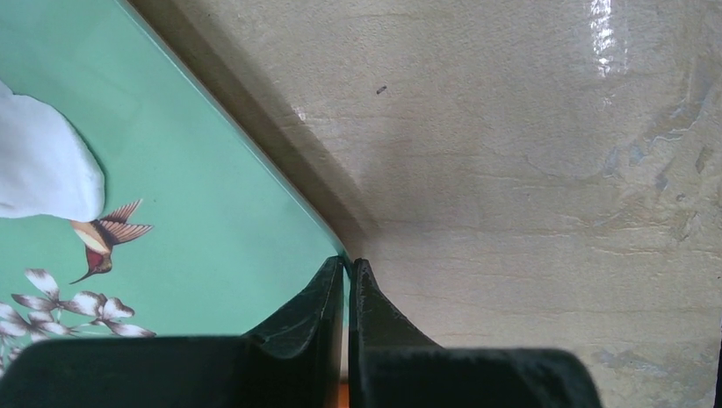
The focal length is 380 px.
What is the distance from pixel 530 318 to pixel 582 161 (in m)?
0.079

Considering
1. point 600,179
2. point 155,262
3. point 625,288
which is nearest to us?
point 600,179

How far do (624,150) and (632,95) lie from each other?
0.74 inches

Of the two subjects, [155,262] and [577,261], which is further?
[155,262]

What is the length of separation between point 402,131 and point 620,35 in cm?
7.1

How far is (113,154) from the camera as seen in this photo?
0.159m

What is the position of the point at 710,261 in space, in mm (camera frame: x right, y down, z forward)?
(134, 22, 139)

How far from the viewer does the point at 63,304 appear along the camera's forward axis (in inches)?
8.68

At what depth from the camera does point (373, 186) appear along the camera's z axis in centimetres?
14.8

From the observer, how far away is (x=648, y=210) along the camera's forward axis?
0.437 feet

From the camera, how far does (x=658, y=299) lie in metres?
0.152

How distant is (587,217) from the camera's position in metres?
0.139

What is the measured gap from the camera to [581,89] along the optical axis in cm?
11.7

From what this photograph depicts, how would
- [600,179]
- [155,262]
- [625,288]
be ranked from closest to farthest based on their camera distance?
[600,179] → [625,288] → [155,262]

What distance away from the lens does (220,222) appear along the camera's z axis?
0.168 m

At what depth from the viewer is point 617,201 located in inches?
5.26

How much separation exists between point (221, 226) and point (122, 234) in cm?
5.5

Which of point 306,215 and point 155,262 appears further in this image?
point 155,262

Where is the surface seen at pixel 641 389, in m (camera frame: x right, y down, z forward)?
(0.140, 0.092, 0.181)

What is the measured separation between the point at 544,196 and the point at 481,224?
0.025m

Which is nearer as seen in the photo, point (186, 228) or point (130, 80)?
point (130, 80)

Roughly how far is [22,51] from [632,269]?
24.8cm

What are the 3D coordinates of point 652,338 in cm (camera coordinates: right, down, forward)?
(13.1, 6.0, 16.4)
